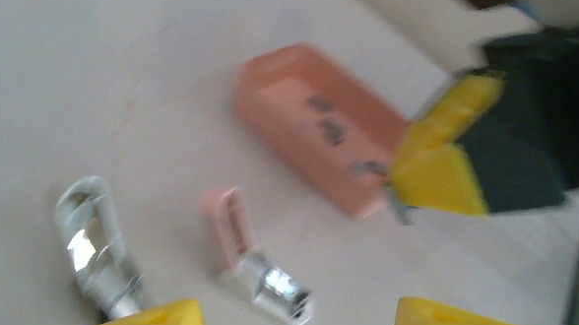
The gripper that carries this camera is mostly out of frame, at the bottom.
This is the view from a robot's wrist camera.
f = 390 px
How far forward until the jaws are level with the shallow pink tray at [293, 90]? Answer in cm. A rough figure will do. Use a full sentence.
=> Counting only the direction the gripper points, the shallow pink tray at [293, 90] is ahead of the jaw tips by 36 cm.
